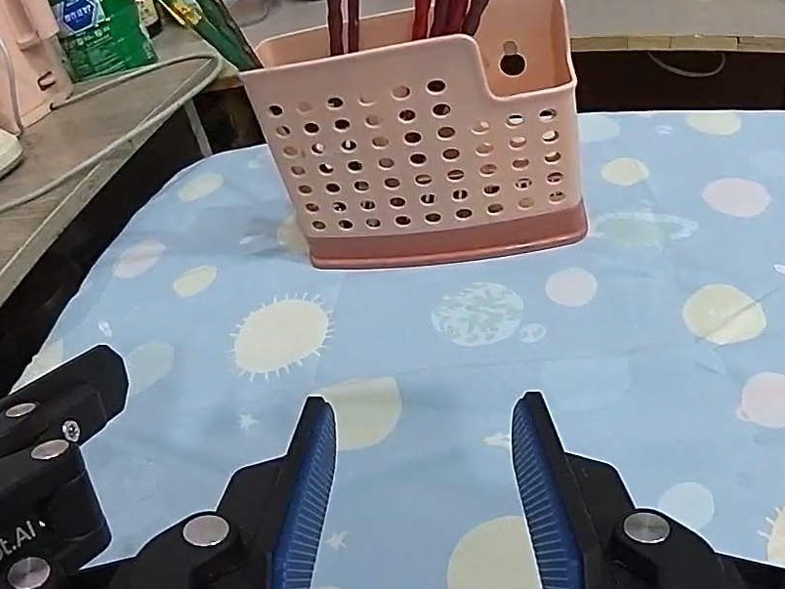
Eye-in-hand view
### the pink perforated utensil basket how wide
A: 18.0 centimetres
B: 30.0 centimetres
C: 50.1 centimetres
A: 18.0 centimetres

